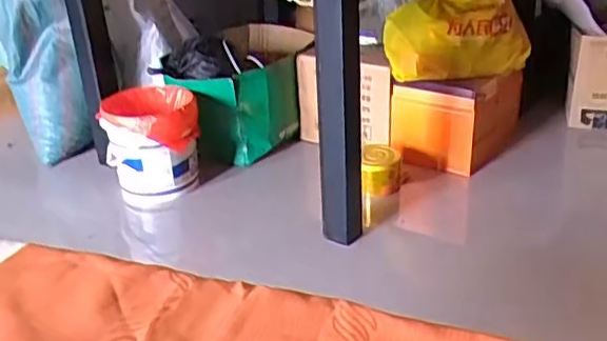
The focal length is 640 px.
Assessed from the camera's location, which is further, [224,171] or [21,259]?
[224,171]

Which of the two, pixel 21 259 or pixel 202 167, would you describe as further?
pixel 202 167

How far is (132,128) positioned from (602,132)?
5.210 feet

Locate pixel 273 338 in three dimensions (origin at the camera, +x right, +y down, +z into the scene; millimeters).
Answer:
(-25, 139, 535)

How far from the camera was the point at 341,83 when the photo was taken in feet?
4.358

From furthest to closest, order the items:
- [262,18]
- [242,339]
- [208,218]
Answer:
[262,18], [208,218], [242,339]

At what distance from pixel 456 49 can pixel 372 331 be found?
1.333 metres

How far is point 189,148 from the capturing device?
1805 millimetres

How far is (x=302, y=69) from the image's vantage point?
189.1 centimetres

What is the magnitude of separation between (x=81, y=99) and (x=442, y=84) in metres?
1.066

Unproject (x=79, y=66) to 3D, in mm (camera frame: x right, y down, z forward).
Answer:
(-654, -303, 1884)

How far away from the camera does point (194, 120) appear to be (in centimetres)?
176.2

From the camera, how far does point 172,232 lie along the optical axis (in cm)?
182.7

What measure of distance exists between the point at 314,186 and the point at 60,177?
2.522 feet

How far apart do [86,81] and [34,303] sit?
1.421 metres

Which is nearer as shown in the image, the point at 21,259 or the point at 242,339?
the point at 242,339

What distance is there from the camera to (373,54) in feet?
6.061

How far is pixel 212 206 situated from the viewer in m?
1.832

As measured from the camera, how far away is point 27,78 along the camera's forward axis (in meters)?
1.983

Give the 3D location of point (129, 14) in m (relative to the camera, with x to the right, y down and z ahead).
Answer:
(-0.540, -0.485, 1.998)

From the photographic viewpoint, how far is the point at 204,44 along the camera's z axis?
1900mm

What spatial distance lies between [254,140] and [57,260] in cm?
128.5

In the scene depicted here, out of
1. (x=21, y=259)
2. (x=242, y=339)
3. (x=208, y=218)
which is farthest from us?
(x=208, y=218)
